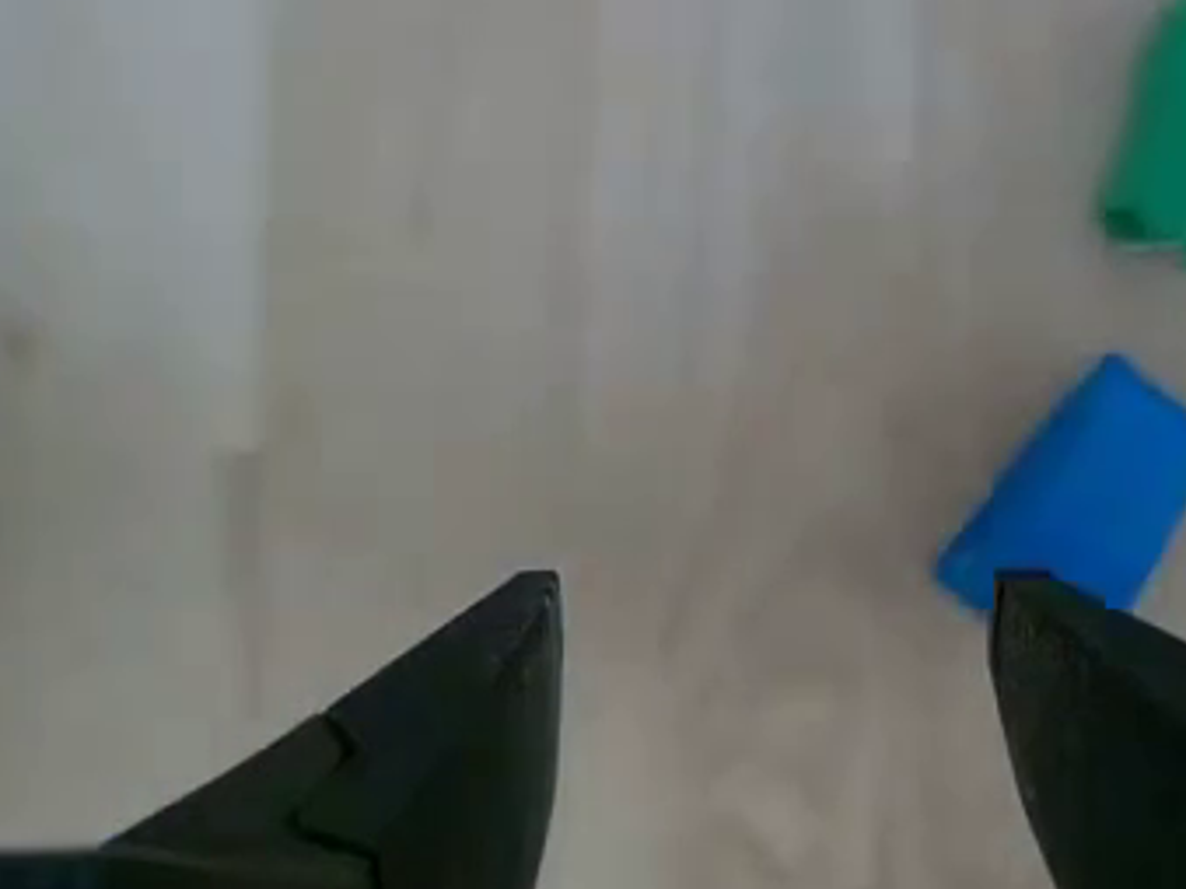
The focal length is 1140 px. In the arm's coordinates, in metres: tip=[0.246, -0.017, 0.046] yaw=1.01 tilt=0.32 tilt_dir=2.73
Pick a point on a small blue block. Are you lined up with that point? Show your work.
Small blue block: at (1082, 516)
Where the gripper would land: (757, 530)
Error right in the picture ≈ 0.040 m
Error up in the picture ≈ 0.005 m
Picture right, in the arm's axes = (cos(yaw), sin(yaw)) = (cos(1.01), sin(1.01)) = (0.532, 0.847)
Picture up, in the arm's axes = (-sin(yaw), cos(yaw)) = (-0.847, 0.532)
Move = error right × picture right + error up × picture up = 0.040 × (0.532, 0.847) + 0.005 × (-0.847, 0.532) = (0.017, 0.037) m
New position = tip + move = (0.246, -0.017) + (0.017, 0.037) = (0.263, 0.020) m
Length of the move = √(0.017² + 0.037²) = 0.041 m
Lined up (within 0.02 m)? 0.041 ≥ 0.02, so no
